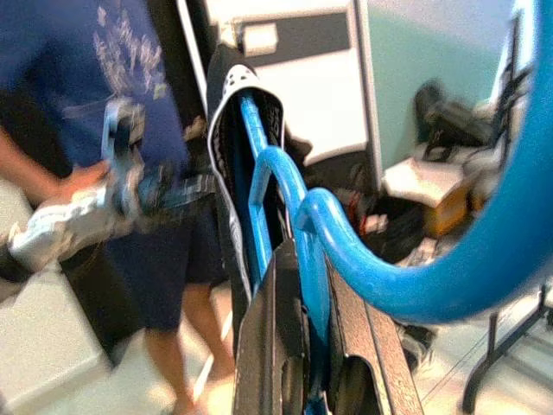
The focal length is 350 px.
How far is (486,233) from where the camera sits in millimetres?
53

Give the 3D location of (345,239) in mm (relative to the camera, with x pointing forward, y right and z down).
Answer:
(60, 12, 6)

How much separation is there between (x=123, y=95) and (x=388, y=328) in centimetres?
82.7

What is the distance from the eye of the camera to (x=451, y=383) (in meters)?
1.016

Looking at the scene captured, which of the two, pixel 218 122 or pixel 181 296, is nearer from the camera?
pixel 218 122

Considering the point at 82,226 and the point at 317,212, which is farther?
the point at 82,226

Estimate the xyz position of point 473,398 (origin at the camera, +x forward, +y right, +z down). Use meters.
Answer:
(0.924, 0.523, 0.520)

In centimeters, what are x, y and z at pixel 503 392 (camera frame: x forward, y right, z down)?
(96.5, 62.7, 52.8)

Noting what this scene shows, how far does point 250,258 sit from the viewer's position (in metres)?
0.138

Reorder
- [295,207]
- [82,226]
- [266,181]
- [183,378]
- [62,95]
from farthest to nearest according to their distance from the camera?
[183,378], [62,95], [82,226], [266,181], [295,207]

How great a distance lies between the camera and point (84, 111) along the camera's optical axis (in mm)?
733

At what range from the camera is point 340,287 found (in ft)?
0.237

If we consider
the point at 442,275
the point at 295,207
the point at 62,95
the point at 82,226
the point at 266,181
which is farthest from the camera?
the point at 62,95

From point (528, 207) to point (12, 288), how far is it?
53.6 centimetres

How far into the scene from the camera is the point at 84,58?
702mm

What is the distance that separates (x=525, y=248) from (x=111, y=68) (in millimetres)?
843

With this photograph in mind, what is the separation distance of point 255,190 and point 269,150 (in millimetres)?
26

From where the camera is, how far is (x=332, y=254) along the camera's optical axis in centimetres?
6.0

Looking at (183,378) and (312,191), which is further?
(183,378)

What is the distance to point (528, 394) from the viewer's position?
37.33 inches

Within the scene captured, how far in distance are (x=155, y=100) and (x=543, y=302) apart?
1.247m

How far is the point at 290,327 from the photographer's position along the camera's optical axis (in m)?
0.066
